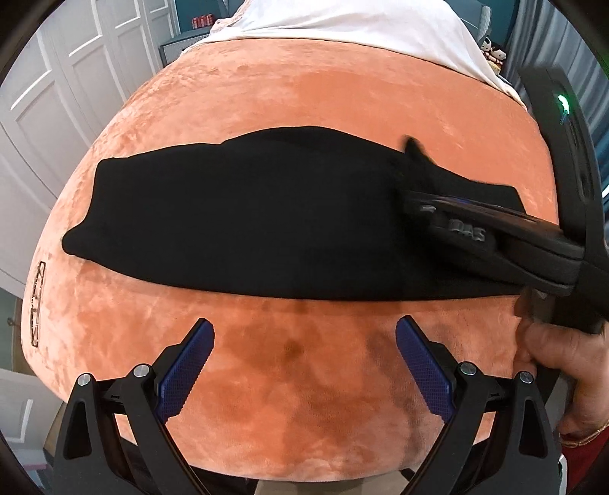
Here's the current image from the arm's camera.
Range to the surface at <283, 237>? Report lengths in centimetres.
~22 centimetres

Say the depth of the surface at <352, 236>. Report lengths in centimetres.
~23 centimetres

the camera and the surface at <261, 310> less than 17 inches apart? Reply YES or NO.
YES

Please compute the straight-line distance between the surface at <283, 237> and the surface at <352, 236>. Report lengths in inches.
~3 inches

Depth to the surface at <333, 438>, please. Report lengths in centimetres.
~16 centimetres

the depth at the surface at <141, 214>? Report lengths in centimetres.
~22 centimetres

